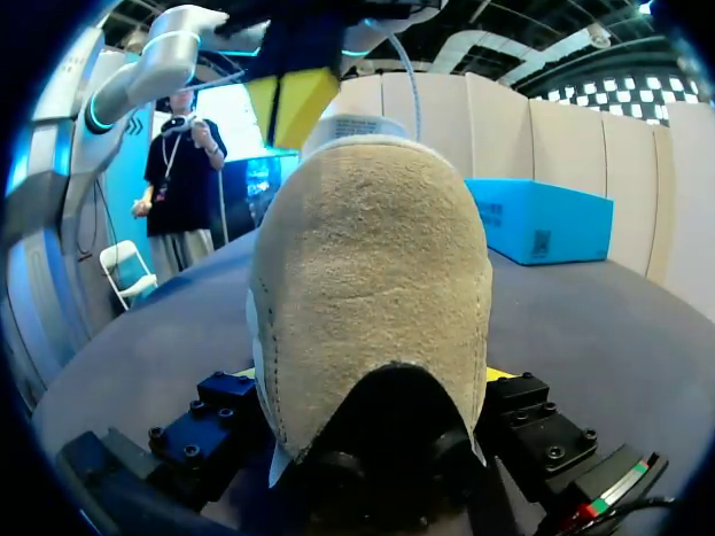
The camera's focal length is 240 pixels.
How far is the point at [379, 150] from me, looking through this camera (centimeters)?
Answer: 6.6 centimeters
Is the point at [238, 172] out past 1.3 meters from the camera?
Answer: yes
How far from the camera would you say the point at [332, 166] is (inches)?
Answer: 2.6 inches
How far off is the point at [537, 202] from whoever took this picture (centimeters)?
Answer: 29.4 centimeters
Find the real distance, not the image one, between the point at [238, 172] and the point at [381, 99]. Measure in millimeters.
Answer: 1327 millimeters
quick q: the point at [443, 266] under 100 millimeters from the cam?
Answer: yes
